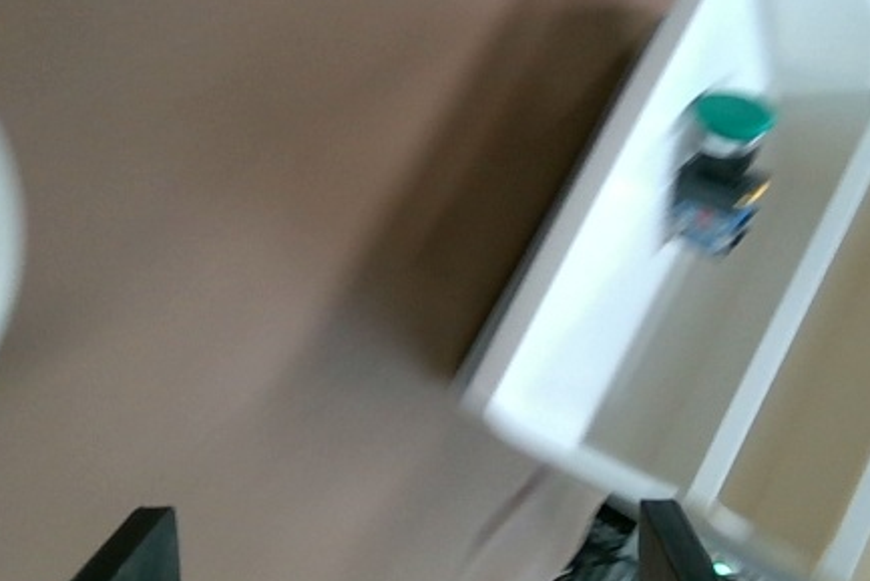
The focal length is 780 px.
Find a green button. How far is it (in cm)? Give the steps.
Pixel: (740, 117)
Edges: (694, 105), (769, 126)
Size in the image = √((769 − 694)² + (126 − 105)²) = 78 px
Actual size ≈ 4.1 cm
Depth = focal length × actual size / size in the image = 780 × 4.1 / 78 = 41.0 cm
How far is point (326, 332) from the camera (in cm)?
35.2
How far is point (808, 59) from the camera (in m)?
0.45
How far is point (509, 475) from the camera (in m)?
0.62
